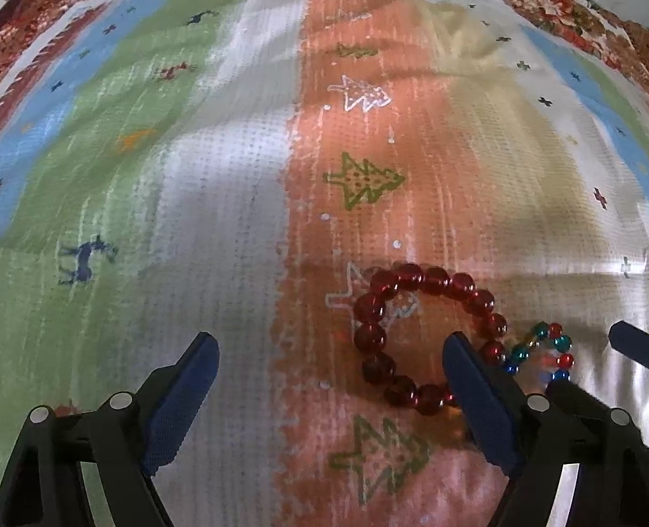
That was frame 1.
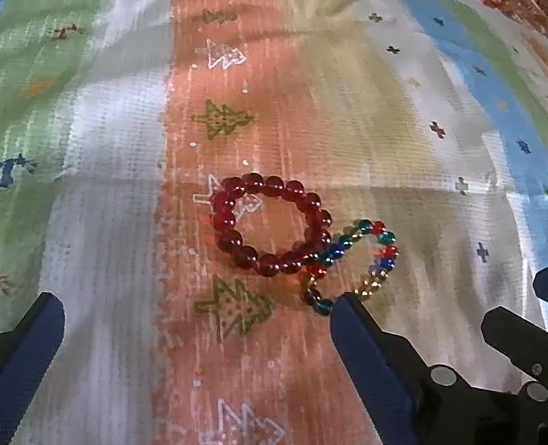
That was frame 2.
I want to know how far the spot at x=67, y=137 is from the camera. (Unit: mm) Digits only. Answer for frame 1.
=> 162
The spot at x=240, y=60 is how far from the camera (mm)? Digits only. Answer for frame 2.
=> 292
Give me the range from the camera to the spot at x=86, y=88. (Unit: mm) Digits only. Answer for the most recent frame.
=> 238
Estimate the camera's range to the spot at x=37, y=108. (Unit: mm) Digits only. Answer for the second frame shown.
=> 219
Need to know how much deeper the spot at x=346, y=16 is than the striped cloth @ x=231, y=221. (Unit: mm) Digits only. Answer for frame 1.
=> 95
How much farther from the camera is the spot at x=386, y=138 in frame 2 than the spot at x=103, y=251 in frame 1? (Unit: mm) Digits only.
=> 154
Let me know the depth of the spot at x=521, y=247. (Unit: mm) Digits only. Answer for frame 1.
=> 155
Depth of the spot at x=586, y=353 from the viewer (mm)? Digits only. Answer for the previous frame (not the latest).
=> 132
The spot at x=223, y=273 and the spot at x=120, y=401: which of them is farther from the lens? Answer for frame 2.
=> spot at x=223, y=273
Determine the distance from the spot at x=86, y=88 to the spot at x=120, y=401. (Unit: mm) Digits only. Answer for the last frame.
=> 214
